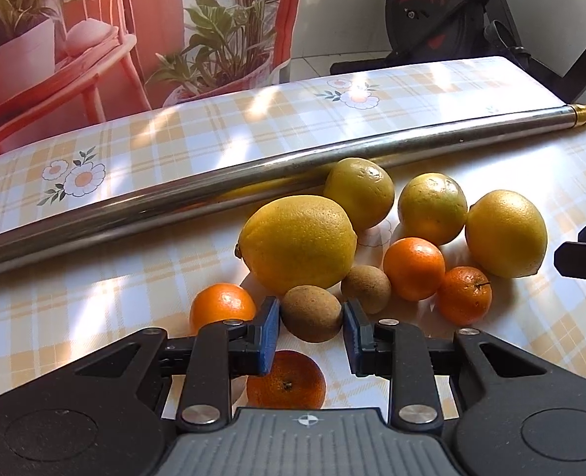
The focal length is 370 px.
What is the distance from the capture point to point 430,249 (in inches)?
7.96

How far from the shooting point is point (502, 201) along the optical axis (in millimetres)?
205

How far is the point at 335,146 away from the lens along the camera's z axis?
256 millimetres

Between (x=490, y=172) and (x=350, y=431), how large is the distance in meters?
0.30

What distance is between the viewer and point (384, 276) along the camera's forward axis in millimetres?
202

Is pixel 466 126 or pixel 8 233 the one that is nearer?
pixel 8 233

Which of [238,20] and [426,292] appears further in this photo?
[238,20]

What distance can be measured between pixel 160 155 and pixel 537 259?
0.966ft

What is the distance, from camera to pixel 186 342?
0.329 feet

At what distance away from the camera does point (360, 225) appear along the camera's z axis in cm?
23.2

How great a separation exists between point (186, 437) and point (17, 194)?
0.31m

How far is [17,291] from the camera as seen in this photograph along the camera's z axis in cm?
20.3

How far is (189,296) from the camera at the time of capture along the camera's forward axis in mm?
214

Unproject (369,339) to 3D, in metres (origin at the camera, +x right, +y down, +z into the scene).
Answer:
(0.023, 0.031, 0.109)

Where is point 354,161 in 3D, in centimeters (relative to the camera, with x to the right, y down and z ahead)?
(3.9, -4.9, 22.9)

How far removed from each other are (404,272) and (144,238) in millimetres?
168

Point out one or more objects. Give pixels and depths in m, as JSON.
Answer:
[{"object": "small brown oval fruit", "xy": [310, 313], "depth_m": 0.142}, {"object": "rearmost yellow-green citrus", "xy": [360, 191], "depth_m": 0.222}, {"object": "counter", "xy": [69, 289], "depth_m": 0.209}]

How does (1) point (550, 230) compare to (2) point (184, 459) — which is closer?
(2) point (184, 459)
